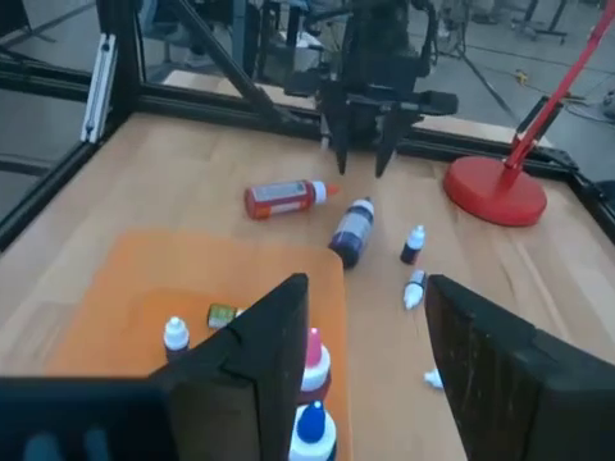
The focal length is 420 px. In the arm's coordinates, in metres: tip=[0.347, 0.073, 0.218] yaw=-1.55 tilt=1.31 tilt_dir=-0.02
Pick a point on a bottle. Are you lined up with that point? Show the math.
Bottle: pixel (279, 197)
Going straight down, the gripper lands: below the image
Gap right in the image ≈ -0.047 m
Gap up in the image ≈ 0.332 m
Image right, in the arm's axes = (cos(yaw), sin(yaw)) = (cos(-1.55), sin(-1.55)) = (0.021, -1.000)
Image up, in the arm's axes = (-sin(yaw), cos(yaw)) = (1.000, 0.021)
Move = gap right × image right + gap up × image up = -0.047 × (0.021, -1.000) + 0.332 × (1.000, 0.021) = (0.331, 0.054) m
New position = tip + move = (0.347, 0.073) + (0.331, 0.054) = (0.678, 0.127) m
Distance to move = √(0.331² + 0.054²) = 0.335 m
Lined up (within 0.02 m)? 0.335 ≥ 0.02, so no
